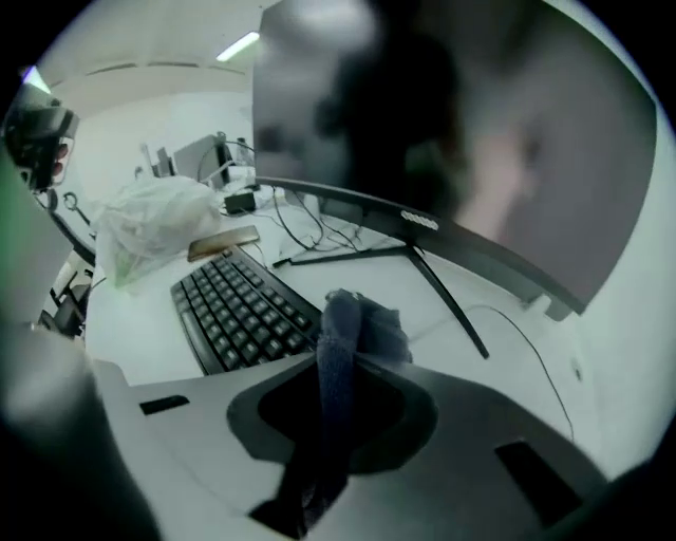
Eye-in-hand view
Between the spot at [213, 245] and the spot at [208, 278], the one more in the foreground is the spot at [208, 278].
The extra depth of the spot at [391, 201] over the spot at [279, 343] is 38 millimeters.
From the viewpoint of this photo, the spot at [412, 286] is 236 millimeters away.
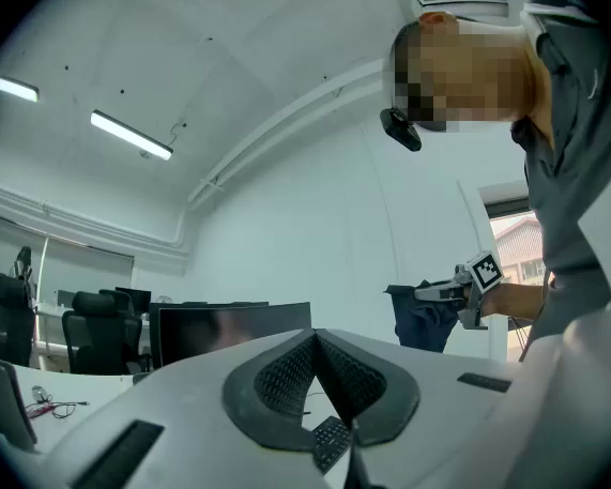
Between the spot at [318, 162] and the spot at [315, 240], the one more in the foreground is the spot at [315, 240].
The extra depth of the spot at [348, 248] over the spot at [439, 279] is 356 millimeters.
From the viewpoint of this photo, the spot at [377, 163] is 1139 millimeters away.
